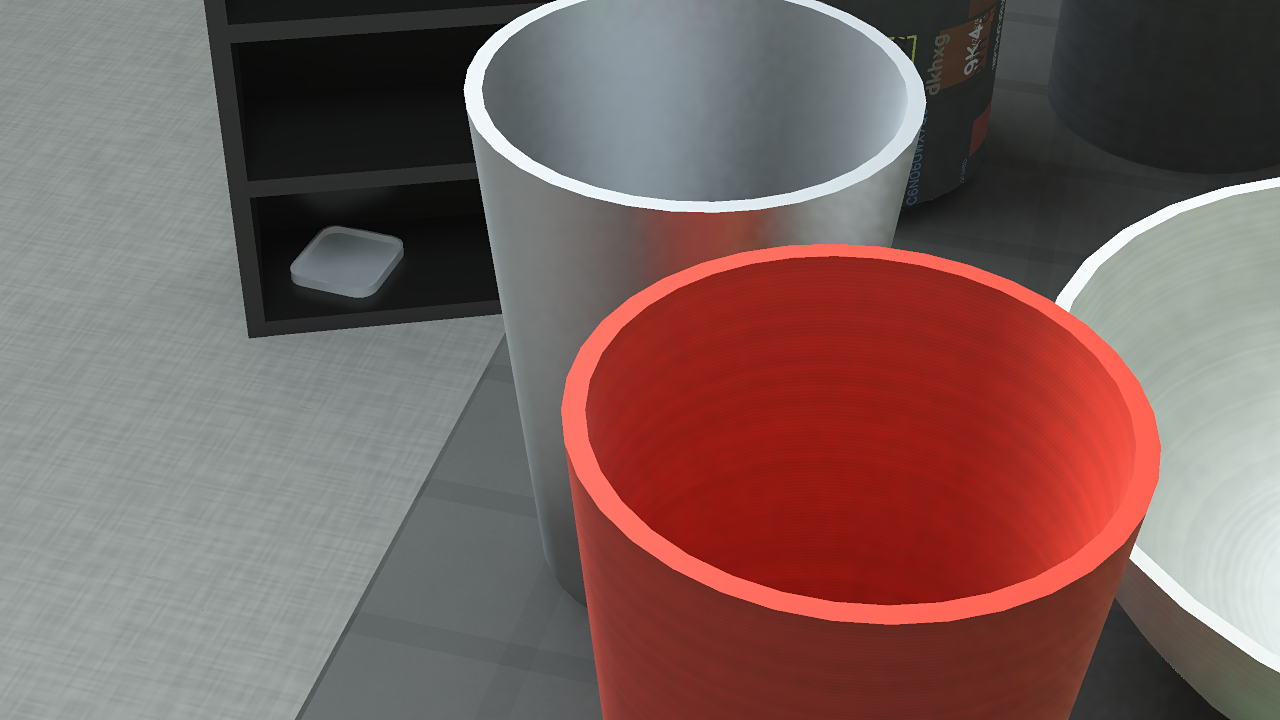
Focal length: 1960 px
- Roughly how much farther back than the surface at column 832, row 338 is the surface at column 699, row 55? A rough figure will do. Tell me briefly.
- 86 millimetres, approximately.
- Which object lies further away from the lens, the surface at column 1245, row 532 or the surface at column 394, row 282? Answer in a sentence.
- The surface at column 394, row 282 is the more distant one.
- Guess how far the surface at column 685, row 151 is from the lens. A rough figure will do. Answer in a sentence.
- Its depth is about 377 millimetres.
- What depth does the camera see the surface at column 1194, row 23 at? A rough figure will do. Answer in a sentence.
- Its depth is about 482 millimetres.
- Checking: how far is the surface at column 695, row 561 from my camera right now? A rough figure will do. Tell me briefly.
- Estimated at 224 millimetres.
